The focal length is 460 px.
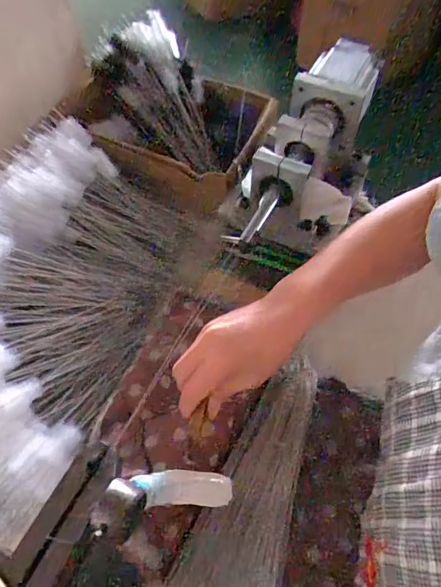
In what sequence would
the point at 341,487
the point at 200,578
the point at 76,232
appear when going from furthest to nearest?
1. the point at 76,232
2. the point at 341,487
3. the point at 200,578

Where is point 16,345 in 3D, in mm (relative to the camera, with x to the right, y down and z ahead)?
(-196, 50, 443)

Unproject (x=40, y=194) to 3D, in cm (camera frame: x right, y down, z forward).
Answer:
(-20.3, -11.2, 52.1)

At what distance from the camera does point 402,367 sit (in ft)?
2.005

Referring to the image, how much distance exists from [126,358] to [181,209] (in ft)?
0.711

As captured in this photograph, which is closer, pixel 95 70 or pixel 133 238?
pixel 133 238

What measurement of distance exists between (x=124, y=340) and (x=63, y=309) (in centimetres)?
7.6

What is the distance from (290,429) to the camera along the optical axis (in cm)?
48.4

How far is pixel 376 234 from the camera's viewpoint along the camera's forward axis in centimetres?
42.4

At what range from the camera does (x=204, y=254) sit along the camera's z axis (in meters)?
0.615

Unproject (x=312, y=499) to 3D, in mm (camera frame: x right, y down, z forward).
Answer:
(91, 205, 459)

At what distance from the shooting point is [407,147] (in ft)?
1.937

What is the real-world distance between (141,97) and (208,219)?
236mm

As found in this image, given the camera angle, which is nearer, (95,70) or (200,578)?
(200,578)

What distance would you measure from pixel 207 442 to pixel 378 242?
25.2cm

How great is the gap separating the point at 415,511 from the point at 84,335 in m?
0.355

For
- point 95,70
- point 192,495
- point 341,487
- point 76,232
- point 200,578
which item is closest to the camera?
point 192,495

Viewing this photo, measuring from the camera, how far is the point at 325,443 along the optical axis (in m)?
0.483

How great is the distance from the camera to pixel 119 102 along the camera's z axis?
0.698 m

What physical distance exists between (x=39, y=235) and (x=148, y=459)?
10.46 inches

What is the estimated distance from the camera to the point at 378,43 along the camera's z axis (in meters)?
0.572

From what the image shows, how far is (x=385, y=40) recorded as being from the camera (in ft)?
1.885

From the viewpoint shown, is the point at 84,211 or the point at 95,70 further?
the point at 95,70
